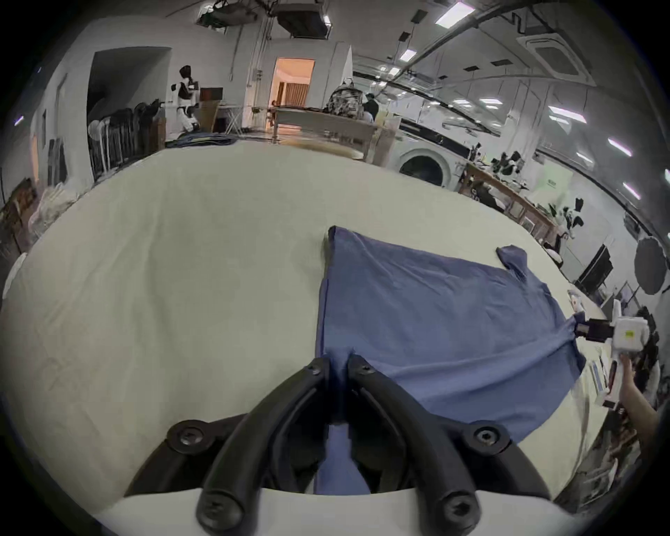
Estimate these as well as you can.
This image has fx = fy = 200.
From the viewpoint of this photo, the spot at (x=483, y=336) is 19.3 centimetres away.
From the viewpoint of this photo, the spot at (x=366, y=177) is 60.3 centimetres away.
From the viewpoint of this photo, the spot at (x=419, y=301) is 20.6 centimetres away.
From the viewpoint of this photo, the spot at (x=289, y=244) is 26.5 centimetres away.
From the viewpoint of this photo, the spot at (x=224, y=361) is 14.1 centimetres away.
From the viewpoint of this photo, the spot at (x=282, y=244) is 26.0 centimetres away.
